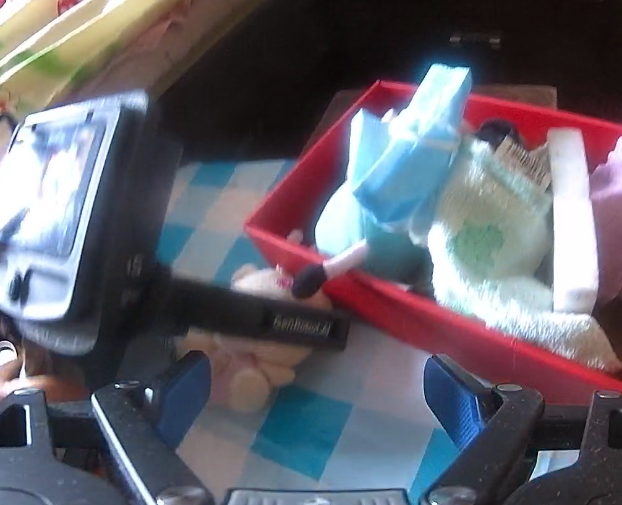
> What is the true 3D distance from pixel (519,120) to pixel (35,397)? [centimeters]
33.8 cm
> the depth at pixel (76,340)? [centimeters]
12.9 cm
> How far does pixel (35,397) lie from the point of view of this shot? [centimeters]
7.7 cm
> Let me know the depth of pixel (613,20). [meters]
0.516 m
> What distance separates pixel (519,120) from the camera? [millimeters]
310 mm
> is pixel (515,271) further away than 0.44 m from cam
no
